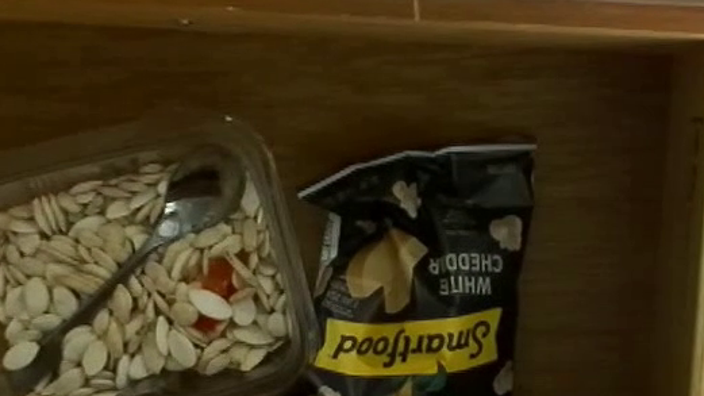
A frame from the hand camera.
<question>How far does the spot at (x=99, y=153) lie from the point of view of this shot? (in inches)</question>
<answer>It's roughly 20.9 in from the lens.</answer>
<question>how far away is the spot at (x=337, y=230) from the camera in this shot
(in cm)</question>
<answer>I'd estimate 53.6 cm.</answer>
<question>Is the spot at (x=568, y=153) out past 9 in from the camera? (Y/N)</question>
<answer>Y</answer>
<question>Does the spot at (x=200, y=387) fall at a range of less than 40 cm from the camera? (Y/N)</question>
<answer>N</answer>
